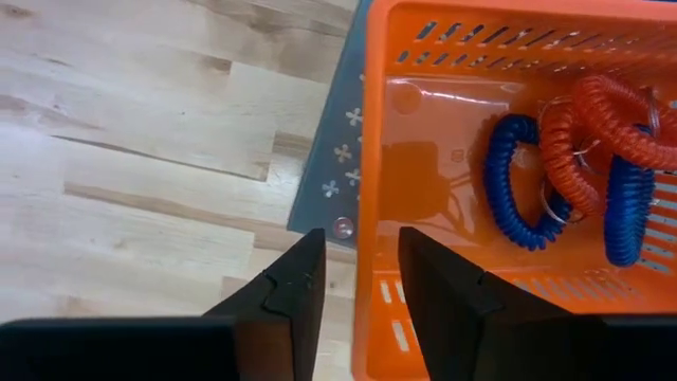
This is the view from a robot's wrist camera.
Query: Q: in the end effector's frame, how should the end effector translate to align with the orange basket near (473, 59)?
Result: right 4.1 cm / up 5.6 cm
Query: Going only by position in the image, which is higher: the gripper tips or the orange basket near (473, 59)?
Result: the orange basket near (473, 59)
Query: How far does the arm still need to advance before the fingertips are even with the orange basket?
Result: 4.4 cm
